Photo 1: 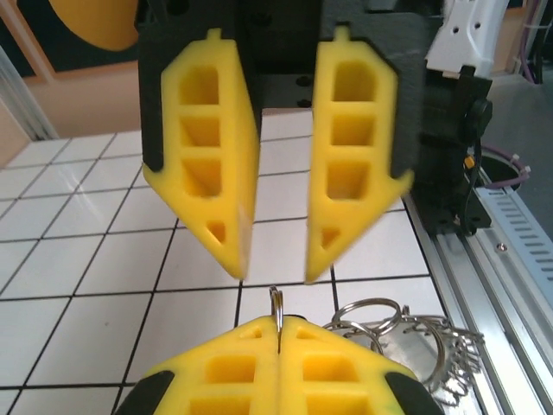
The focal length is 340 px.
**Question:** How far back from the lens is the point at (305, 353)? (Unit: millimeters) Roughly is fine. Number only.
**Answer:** 72

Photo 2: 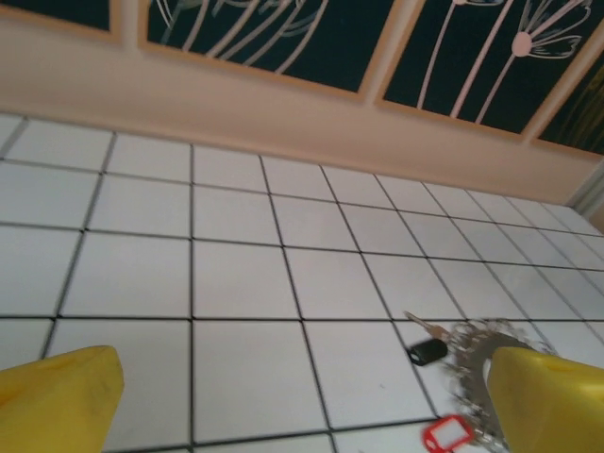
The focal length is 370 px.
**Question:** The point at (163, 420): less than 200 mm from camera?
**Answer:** No

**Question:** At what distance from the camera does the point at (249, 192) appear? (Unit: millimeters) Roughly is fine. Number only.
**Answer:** 483

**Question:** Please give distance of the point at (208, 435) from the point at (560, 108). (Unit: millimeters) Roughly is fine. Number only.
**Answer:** 779

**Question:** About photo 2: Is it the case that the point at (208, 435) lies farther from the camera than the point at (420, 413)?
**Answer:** No

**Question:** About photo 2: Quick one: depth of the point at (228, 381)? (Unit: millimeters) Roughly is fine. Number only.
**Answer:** 282

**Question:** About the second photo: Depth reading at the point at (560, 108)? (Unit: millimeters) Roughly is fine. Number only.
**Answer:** 679

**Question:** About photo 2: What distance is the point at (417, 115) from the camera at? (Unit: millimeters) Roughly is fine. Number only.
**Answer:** 629

